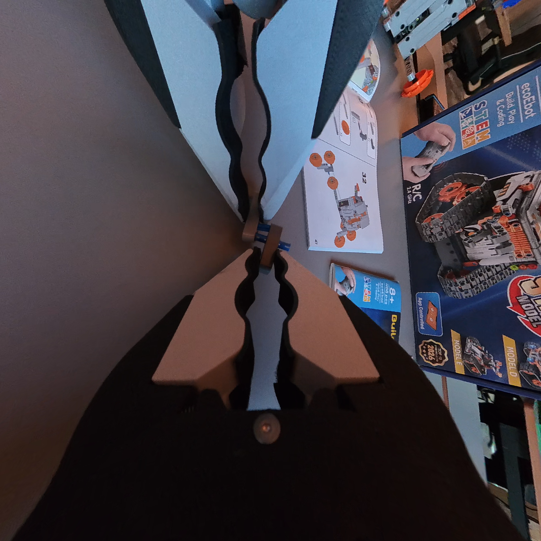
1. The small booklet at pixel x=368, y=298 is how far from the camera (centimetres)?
Approximately 23.1 centimetres
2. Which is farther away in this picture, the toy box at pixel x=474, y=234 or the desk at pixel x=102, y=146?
The toy box
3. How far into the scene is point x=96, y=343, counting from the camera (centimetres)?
Approximately 10.3 centimetres
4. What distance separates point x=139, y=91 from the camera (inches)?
Approximately 4.8 inches
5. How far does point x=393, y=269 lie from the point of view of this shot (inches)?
Approximately 11.0 inches
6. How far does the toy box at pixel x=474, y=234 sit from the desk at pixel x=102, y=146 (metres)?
Approximately 0.339 metres
